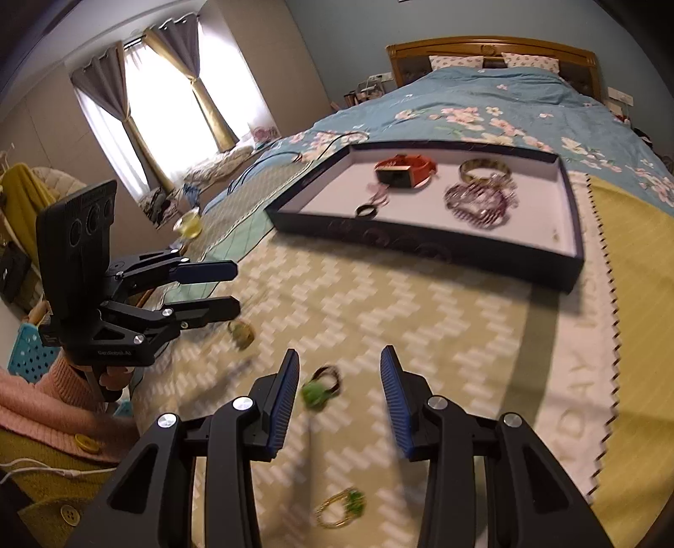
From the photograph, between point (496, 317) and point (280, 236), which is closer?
point (496, 317)

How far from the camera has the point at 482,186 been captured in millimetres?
204

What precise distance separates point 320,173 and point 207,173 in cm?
206.5

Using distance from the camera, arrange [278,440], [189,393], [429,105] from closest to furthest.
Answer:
[278,440] → [189,393] → [429,105]

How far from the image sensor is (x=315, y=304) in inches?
7.76

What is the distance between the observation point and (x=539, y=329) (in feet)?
0.396

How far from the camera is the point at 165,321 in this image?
13.5cm

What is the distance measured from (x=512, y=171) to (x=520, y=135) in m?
0.422

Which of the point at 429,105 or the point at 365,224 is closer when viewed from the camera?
the point at 365,224

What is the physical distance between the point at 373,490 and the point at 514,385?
0.090 metres

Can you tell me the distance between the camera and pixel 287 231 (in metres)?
0.278

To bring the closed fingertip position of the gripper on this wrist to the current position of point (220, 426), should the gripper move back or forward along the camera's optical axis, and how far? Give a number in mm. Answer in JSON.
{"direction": "back", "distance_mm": 64}

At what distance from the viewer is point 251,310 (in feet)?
0.714

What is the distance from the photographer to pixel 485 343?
0.131m

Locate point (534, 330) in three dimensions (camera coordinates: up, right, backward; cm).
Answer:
(-2.3, 11.8, -12.2)

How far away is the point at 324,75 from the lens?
215.2 centimetres

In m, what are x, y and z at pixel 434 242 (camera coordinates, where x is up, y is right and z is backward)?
(0.035, 0.068, -0.173)

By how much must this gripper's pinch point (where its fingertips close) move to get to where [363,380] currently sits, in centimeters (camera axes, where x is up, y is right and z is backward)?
(-1.5, 1.3, -1.5)

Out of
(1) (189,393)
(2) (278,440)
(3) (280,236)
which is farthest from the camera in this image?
(3) (280,236)

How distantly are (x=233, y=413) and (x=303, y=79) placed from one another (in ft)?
10.187

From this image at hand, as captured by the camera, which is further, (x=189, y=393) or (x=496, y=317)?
(x=189, y=393)

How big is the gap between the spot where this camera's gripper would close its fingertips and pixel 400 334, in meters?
0.047

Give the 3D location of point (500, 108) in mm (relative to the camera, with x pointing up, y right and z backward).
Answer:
(657, 582, -612)

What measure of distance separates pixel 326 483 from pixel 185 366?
0.161m

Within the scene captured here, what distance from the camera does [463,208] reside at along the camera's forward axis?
0.210 meters

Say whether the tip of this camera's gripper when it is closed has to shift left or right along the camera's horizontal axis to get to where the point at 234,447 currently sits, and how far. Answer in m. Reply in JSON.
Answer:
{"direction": "left", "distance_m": 0.030}

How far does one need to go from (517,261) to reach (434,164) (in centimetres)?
17.3
